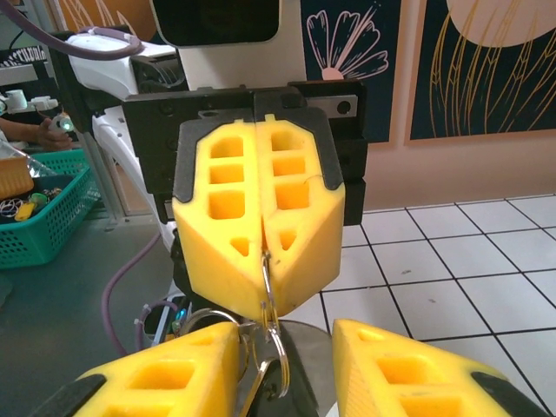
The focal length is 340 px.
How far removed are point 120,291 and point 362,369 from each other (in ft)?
1.81

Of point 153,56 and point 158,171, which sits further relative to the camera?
point 153,56

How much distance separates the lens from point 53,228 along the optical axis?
60.1 centimetres

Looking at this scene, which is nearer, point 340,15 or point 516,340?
point 516,340

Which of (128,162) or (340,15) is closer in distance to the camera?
(128,162)

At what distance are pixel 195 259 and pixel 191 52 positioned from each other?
88 millimetres

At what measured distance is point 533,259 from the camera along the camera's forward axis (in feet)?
1.73

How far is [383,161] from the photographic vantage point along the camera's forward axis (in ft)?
2.33

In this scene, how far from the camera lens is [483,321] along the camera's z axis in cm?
44.0

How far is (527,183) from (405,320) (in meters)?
0.53

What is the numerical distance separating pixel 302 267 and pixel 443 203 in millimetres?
686

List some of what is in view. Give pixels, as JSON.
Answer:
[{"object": "keyring", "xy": [270, 296]}]

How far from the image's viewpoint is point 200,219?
0.09 meters

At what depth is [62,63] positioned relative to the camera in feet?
1.24

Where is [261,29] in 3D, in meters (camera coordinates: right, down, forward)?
(-0.006, -0.066, 0.124)

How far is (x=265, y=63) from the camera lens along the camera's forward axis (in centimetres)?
14.4

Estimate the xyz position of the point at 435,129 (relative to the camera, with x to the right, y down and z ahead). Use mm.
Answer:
(316, -165, 683)

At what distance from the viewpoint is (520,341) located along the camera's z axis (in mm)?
408
